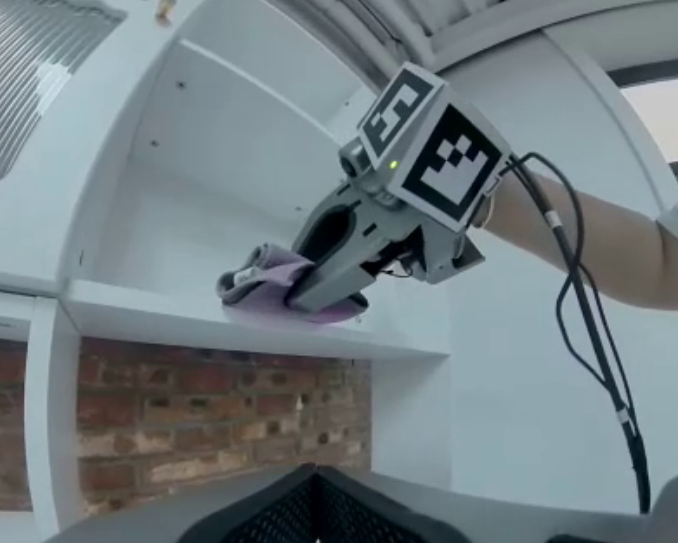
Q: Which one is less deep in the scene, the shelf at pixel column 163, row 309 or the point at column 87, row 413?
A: The shelf at pixel column 163, row 309
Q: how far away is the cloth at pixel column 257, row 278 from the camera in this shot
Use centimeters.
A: 19.4 cm
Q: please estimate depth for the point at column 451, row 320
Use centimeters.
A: 63.8 cm
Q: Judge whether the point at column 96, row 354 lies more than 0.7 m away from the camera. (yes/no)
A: No
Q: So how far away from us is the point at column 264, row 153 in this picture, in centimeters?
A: 44.4 cm
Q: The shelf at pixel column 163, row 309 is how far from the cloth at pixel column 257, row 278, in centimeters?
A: 7.7 cm
